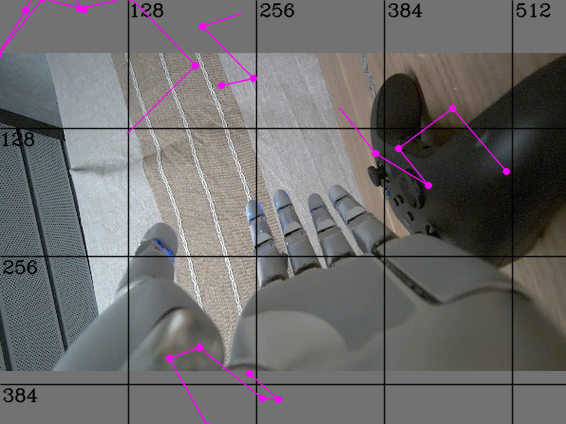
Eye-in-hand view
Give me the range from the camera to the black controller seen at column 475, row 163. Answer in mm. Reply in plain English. Somewhere near 91 millimeters.
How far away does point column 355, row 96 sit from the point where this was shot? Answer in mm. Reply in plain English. It's roughly 341 millimeters from the lens.
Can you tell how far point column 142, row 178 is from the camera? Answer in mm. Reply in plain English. 610 millimeters from the camera.
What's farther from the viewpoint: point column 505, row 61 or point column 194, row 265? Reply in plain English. It would be point column 194, row 265.
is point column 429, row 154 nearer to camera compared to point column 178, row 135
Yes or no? yes
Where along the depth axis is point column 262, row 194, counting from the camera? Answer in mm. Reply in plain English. Estimated at 555 millimeters.
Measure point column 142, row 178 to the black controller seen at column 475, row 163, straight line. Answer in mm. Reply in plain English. About 717 millimeters.
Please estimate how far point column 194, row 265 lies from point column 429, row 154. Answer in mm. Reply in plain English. My estimate is 586 millimeters.
